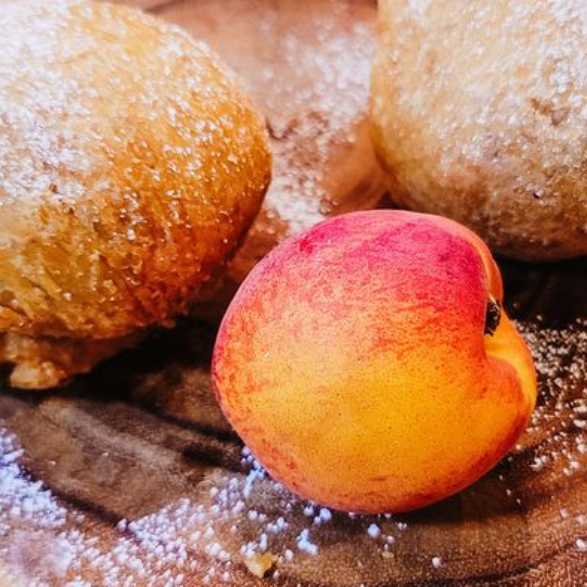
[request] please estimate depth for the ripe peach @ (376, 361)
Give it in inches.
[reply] 9.8 in
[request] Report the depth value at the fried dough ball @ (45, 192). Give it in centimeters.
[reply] 26.4 cm
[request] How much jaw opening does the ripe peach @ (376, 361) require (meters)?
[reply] 0.056 m
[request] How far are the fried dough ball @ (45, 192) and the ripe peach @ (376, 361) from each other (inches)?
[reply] 2.7 in
